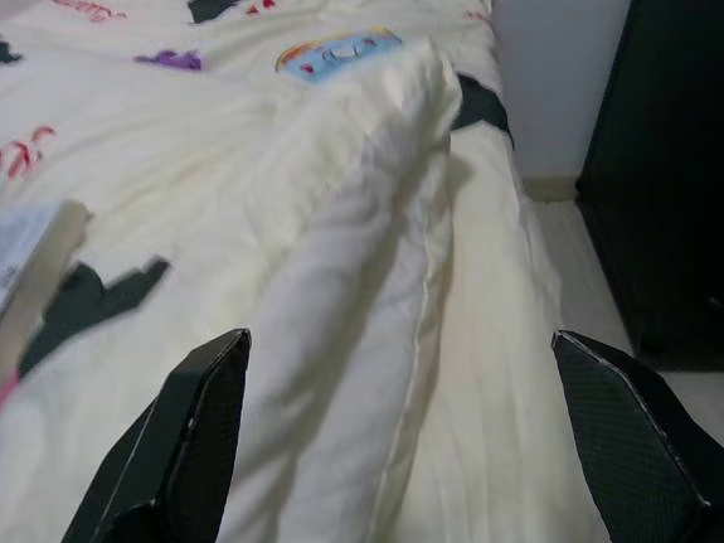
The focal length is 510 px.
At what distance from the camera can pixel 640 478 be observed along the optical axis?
7.8 centimetres

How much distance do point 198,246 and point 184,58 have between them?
0.422 m

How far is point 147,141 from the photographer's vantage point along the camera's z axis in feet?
1.196

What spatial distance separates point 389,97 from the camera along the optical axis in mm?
276

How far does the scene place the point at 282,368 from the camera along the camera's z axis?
188 mm

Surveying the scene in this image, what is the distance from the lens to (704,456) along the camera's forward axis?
70 millimetres

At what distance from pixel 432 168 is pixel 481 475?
0.560ft

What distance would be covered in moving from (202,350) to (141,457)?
3.0cm

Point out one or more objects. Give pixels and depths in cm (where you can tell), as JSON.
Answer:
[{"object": "white book", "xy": [9, 276], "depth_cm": 29.6}, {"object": "cream quilt", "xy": [338, 270], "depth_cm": 21.8}, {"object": "pale floor", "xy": [588, 276], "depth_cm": 97.0}, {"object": "black cabinet", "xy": [683, 156]}]

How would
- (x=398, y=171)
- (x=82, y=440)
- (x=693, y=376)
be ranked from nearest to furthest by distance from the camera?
1. (x=82, y=440)
2. (x=398, y=171)
3. (x=693, y=376)

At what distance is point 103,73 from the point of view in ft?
1.405

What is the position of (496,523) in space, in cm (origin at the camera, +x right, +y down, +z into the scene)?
(5.9, 11.1, 22.4)

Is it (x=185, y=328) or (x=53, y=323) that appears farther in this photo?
(x=53, y=323)

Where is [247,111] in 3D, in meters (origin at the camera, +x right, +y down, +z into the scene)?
(-0.086, -0.119, 0.382)

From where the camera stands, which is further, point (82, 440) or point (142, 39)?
point (142, 39)

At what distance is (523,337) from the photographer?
10.81 inches

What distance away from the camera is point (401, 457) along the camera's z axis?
21.7 cm
